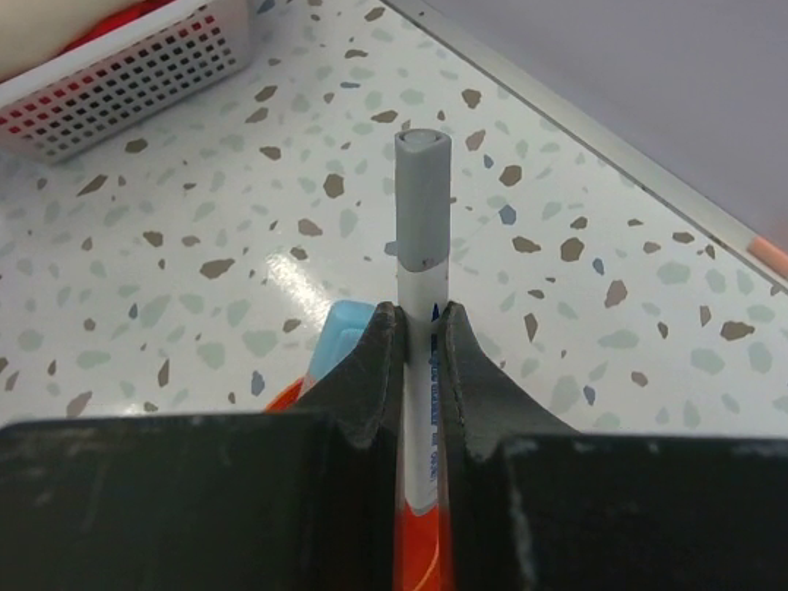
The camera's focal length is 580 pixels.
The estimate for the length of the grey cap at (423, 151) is 33 mm.
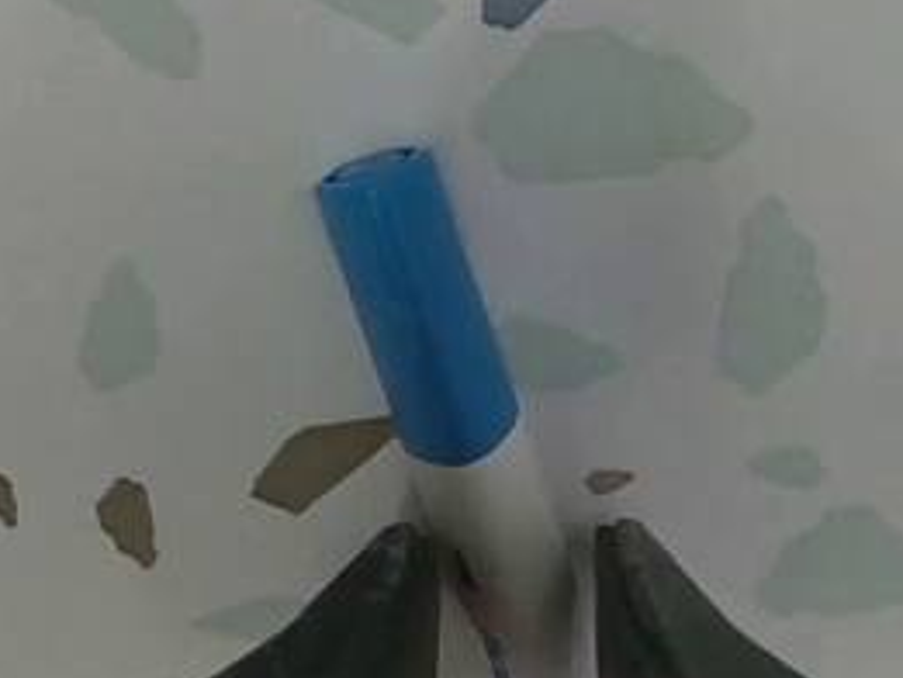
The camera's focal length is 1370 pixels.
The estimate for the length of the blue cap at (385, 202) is 33 mm.
